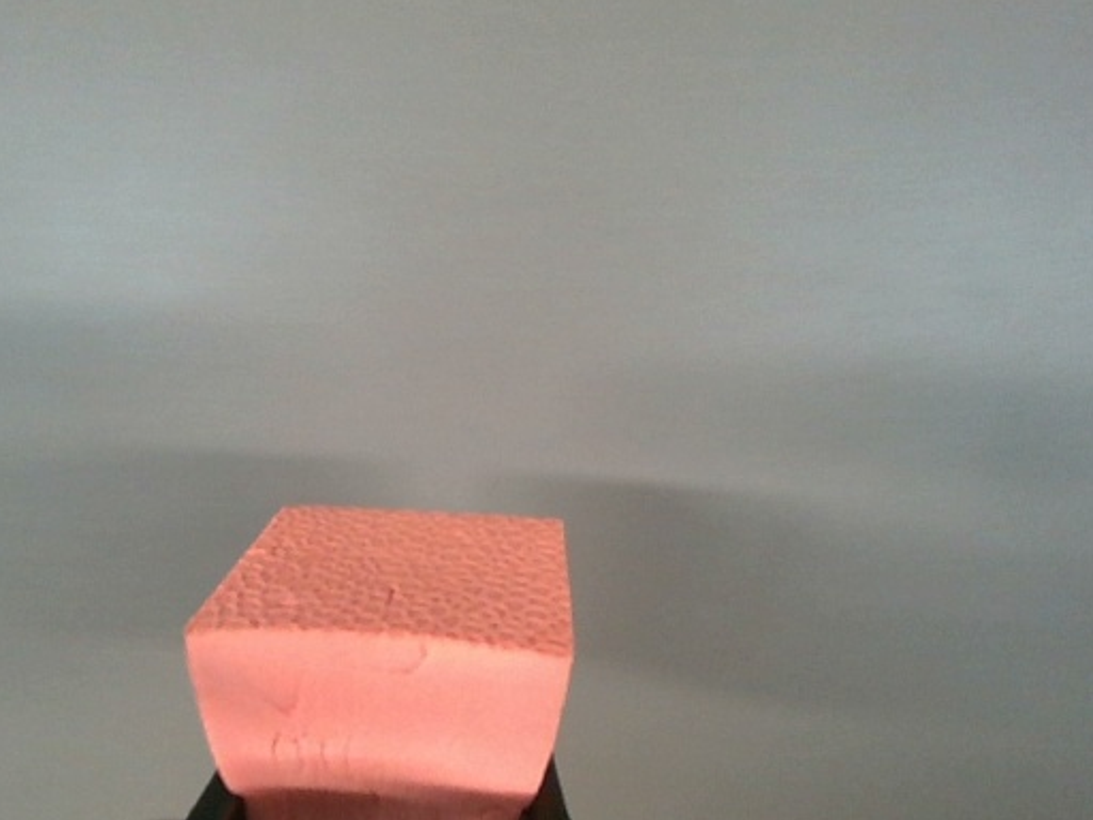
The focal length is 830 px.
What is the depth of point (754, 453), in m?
0.28
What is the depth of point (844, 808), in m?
0.31
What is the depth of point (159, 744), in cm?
33.5
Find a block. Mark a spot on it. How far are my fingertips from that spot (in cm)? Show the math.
Where the fingertips would meet: pixel (390, 817), depth ~ 16.4 cm
Block: pixel (381, 654), depth ~ 12.5 cm
Ahead = object depth - fingertip depth = 12.5 - 16.4 = -3.9 cm
Right of the fingertips ~ 0.1 cm
Down from the fingertips ~ -4.0 cm
Distance = sqrt(ahead**2 + right**2 + down**2) = sqrt((-3.9)**2 + 0.1**2 + (-4.0)**2) = 5.6 cm
